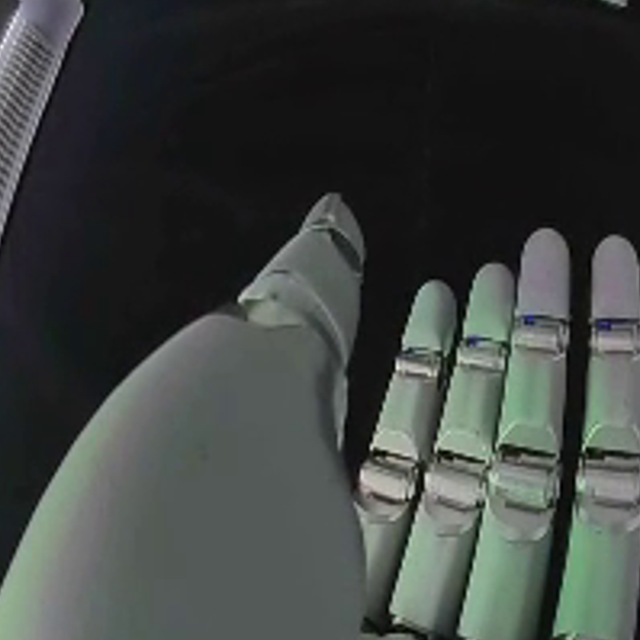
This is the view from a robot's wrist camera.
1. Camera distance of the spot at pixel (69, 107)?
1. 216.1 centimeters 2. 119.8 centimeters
2
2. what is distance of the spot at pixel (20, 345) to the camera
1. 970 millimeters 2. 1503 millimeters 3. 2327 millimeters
1
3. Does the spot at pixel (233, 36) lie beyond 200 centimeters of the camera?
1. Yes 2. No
2
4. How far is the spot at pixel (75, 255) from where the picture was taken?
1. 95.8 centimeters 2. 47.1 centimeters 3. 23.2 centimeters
1
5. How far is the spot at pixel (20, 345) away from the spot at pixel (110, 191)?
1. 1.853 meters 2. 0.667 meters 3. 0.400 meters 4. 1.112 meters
3
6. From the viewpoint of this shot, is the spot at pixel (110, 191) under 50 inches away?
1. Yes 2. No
1
